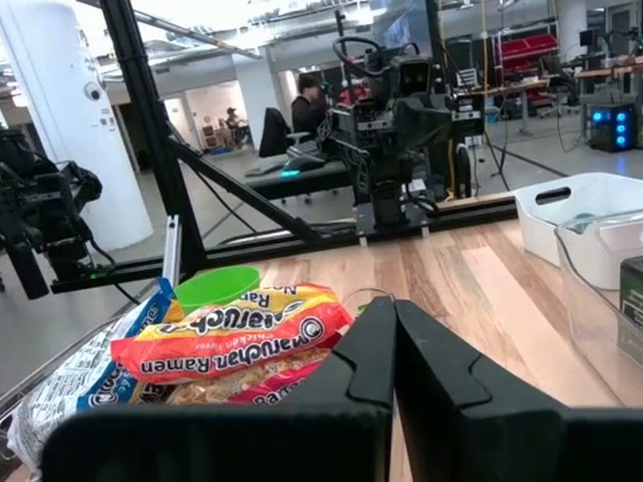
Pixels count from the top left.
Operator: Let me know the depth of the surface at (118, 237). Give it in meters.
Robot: Around 3.85 meters
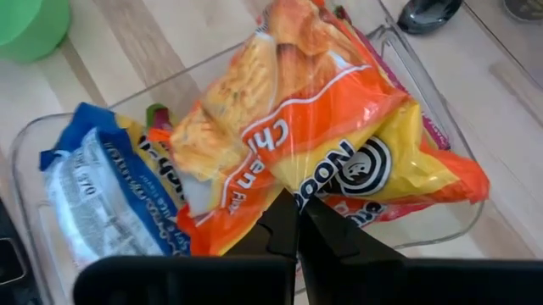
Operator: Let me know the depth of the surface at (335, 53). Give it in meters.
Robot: Around 0.10 meters
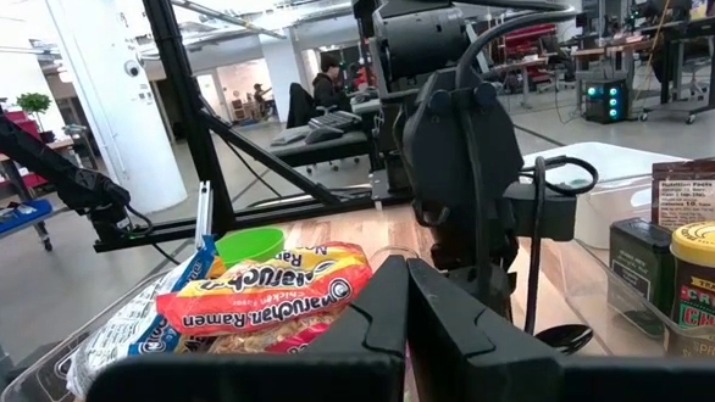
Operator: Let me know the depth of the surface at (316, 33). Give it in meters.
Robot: Around 5.11 meters
